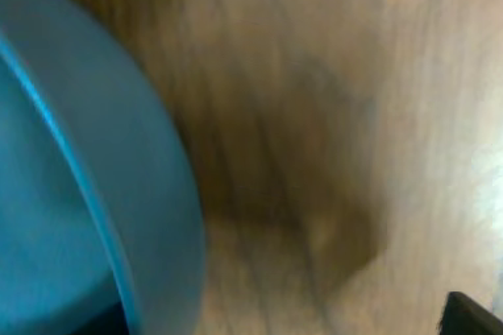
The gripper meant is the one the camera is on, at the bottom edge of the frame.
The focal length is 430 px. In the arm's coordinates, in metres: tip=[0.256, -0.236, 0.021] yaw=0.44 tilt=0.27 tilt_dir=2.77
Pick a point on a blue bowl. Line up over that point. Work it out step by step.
Blue bowl: pixel (41, 205)
Spot straight below the gripper: (319, 261)
Error right in the image ~ -0.089 m
Error up in the image ~ 0.013 m
Image right, in the arm's axes = (cos(yaw), sin(yaw)) = (cos(0.44), sin(0.44)) = (0.905, 0.426)
Image up, in the arm's axes = (-sin(yaw), cos(yaw)) = (-0.426, 0.905)
Move = error right * image right + error up * image up = -0.089 * (0.905, 0.426) + 0.013 * (-0.426, 0.905) = (-0.086, -0.026) m
Goal = tip + move = (0.256, -0.236) + (-0.086, -0.026) = (0.170, -0.262) m
Length of the move = sqrt((-0.086)**2 + (-0.026)**2) = 0.090 m
Lined up before moving (within 0.02 m)? 0.090 >= 0.02, so no
